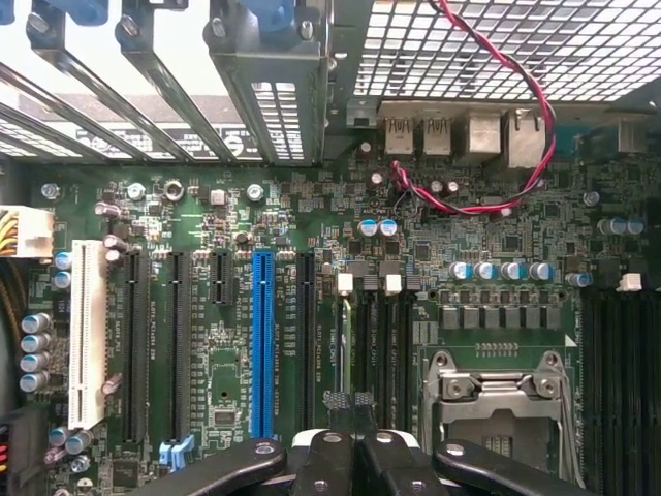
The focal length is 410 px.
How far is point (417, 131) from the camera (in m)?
0.195
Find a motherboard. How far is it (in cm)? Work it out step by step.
Location: (272, 300)
Edges: (30, 327), (582, 306)
Size in pixels = sqrt((582 - 30)**2 + (327 - 306)**2) = 552 px
Physical size ~ 27.1 cm
Distance = focal length * physical size / size in pixels = 410 * 27.1 / 552 = 20.1 cm
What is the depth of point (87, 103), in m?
0.130
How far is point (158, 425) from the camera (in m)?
0.197
